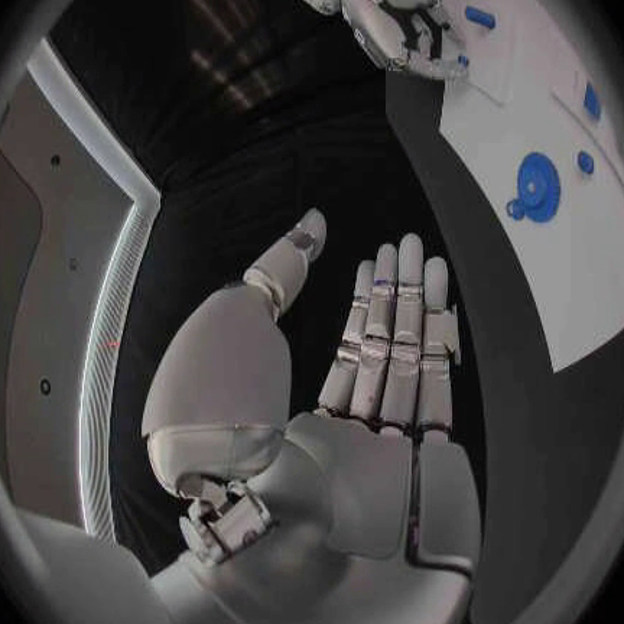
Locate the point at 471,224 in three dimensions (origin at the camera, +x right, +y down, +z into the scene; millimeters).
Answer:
(278, -118, 260)

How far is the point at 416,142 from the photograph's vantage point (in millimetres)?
394

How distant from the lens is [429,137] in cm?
32.4

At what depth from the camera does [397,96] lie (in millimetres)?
401

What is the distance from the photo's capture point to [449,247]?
36.1cm

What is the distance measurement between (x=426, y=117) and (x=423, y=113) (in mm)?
15

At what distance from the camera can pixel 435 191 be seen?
37.4cm

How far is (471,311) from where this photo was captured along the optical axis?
0.300 meters

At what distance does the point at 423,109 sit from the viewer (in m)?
0.302

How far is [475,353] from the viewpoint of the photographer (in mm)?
290

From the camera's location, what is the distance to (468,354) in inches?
12.25

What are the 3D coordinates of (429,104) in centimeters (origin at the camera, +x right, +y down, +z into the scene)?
(25.0, -34.3, 27.4)

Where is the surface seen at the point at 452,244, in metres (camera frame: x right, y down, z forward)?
(0.299, -0.111, 0.344)
